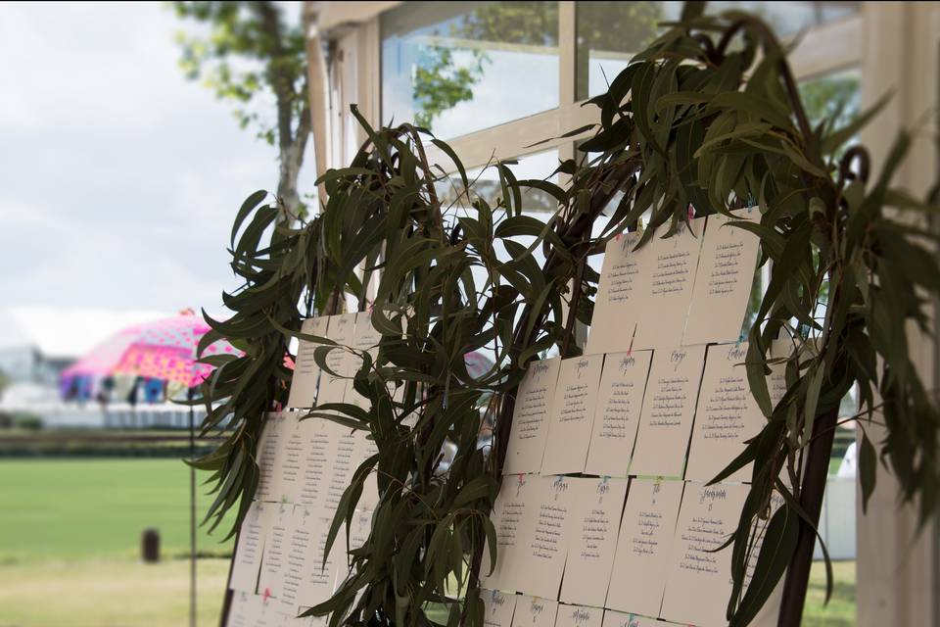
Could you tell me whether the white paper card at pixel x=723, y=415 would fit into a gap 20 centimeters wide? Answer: Yes.
